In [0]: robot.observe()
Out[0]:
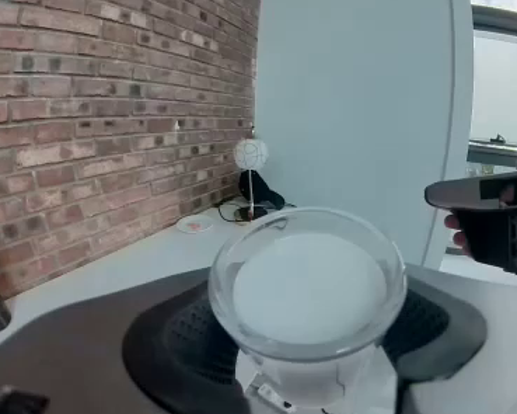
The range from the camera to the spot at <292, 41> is 35.9 in.
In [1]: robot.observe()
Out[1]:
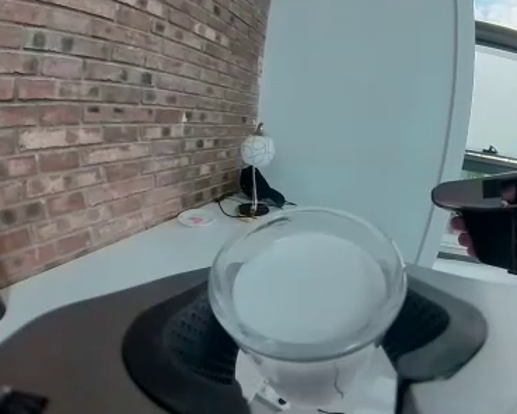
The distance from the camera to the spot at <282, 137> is 45.1 in.
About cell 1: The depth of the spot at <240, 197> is 45.1 in.
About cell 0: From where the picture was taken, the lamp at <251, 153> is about 29.3 in away.
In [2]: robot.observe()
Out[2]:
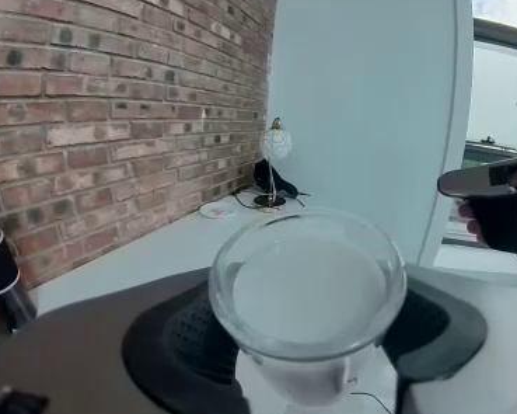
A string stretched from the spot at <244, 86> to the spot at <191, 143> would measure 17.1 in.
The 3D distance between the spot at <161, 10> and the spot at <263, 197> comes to 33.4 in.
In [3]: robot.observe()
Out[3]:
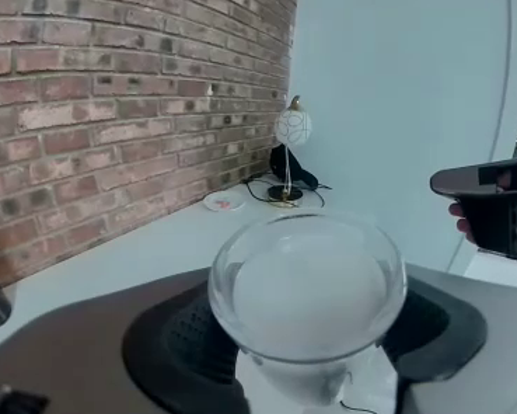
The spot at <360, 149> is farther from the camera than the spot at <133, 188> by 12.3 in.
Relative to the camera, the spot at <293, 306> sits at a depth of 3.2 in.
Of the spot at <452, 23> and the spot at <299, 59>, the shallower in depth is the spot at <452, 23>.
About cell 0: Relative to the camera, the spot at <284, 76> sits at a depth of 39.4 in.
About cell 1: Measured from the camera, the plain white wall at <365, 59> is 31.1 in away.
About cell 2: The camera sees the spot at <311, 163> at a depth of 46.4 in.
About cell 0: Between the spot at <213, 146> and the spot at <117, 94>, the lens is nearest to the spot at <117, 94>.
